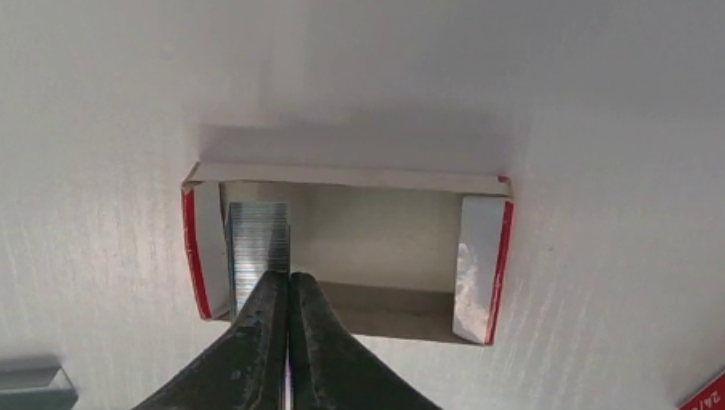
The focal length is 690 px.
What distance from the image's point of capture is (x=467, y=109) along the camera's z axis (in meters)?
0.139

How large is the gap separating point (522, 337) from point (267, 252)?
62mm

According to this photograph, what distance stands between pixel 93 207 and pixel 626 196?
119 millimetres

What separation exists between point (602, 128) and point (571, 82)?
0.038ft

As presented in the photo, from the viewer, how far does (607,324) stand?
160 millimetres

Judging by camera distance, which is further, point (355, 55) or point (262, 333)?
point (355, 55)

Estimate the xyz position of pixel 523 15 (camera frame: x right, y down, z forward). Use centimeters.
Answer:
(2.9, -3.5, 12.9)

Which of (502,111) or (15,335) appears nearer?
(502,111)

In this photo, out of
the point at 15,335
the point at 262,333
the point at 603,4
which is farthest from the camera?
the point at 15,335

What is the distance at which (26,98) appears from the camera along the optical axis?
0.149 metres

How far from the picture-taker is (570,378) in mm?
169

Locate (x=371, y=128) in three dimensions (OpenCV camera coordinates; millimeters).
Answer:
(1, -16, 143)

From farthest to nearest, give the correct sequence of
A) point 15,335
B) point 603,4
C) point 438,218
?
point 15,335 → point 438,218 → point 603,4

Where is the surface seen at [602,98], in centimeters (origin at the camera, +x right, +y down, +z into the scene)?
(4.5, -2.0, 13.5)

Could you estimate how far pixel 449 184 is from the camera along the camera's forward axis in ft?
0.474

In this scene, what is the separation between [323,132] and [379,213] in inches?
0.86

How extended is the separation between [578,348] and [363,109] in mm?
76

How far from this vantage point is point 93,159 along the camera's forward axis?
0.154 m

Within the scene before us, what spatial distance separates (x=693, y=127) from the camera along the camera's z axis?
136 millimetres

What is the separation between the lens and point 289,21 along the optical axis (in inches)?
5.28

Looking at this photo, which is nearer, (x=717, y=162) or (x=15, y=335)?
(x=717, y=162)

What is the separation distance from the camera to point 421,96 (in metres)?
0.139

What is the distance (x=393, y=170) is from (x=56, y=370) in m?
0.116
